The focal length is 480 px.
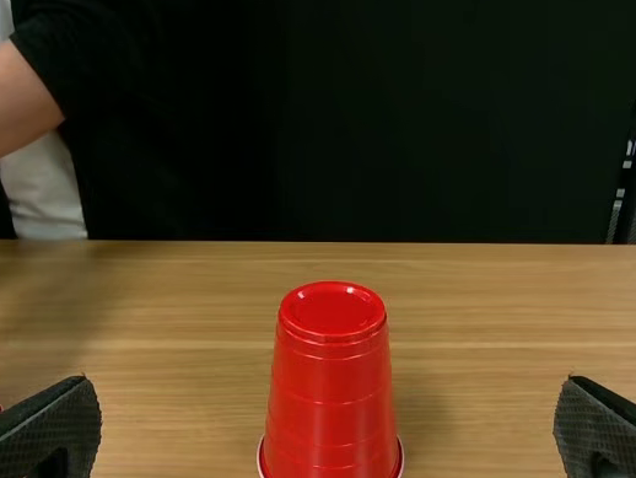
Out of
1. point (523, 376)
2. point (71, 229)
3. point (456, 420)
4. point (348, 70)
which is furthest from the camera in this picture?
point (348, 70)

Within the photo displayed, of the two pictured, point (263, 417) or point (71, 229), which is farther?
point (71, 229)

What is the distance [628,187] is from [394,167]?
0.484m

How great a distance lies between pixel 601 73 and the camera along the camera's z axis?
77.0 cm

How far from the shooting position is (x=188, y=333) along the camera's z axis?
0.449 m

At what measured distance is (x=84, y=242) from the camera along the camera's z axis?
25.28 inches

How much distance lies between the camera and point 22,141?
0.489 meters

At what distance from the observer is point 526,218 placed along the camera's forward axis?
2.843 ft

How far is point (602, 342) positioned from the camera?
43.7 centimetres

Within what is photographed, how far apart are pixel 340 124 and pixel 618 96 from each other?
47.3 cm

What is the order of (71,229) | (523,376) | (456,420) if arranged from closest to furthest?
(456,420)
(523,376)
(71,229)

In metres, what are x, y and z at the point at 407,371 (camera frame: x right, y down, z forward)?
(0.075, 0.111, 0.399)

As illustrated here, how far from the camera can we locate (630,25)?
74.6 centimetres

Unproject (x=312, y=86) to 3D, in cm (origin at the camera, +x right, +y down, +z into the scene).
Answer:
(-0.8, -24.3, 75.5)

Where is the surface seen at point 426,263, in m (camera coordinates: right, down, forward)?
(0.134, 0.030, 0.589)

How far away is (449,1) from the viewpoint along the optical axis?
0.727 metres

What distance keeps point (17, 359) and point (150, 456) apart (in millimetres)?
181

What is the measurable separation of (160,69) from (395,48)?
369mm

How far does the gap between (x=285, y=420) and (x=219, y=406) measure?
3.81 inches

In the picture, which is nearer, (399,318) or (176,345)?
(176,345)

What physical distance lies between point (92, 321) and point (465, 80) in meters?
0.648

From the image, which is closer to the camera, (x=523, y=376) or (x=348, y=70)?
(x=523, y=376)

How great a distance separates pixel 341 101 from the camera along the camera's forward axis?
2.521 feet
